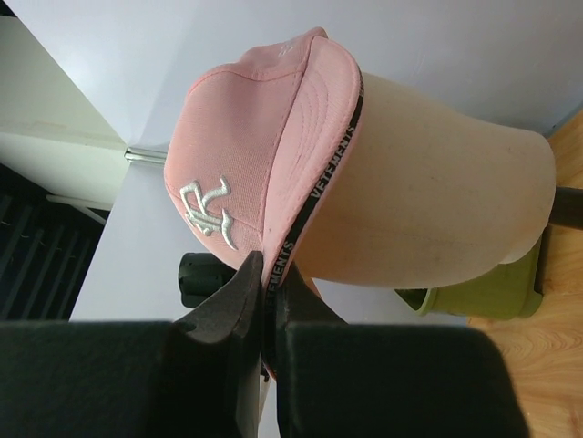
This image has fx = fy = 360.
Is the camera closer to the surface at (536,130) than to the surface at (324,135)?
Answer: no
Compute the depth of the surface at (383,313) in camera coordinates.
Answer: 0.854 meters
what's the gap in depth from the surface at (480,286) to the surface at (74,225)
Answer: 1.897 meters
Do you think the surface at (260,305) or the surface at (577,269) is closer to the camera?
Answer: the surface at (260,305)
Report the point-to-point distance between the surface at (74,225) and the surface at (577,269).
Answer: 2.701 meters
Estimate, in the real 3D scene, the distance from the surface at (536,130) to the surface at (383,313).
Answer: 0.498 meters
